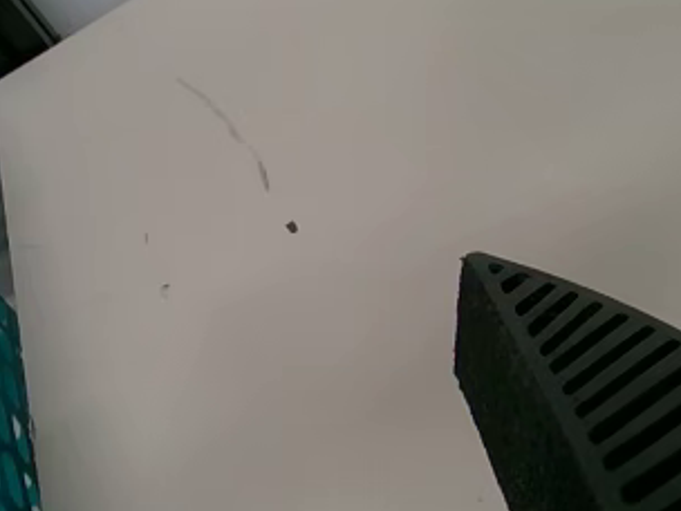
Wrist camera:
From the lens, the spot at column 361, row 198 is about 35 cm away.
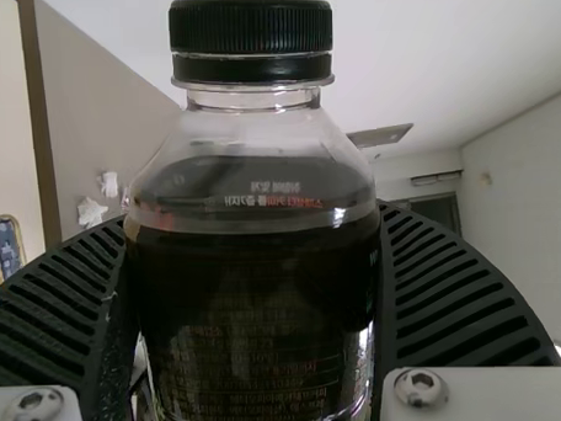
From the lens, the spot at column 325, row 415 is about 11 cm away.
